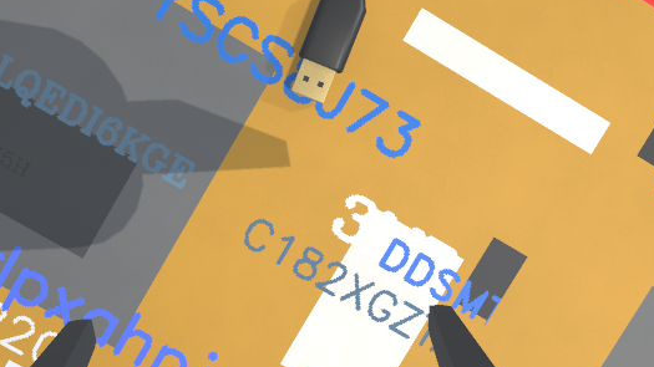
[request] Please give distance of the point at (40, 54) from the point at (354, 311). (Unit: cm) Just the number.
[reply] 14.4
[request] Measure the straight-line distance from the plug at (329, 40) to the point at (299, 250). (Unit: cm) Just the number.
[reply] 7.5
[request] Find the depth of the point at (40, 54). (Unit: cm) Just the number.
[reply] 20.5
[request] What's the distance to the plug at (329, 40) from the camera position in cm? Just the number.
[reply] 20.2
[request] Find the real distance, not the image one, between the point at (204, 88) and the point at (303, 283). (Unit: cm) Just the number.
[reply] 7.8
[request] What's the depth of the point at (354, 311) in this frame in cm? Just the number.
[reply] 22.0
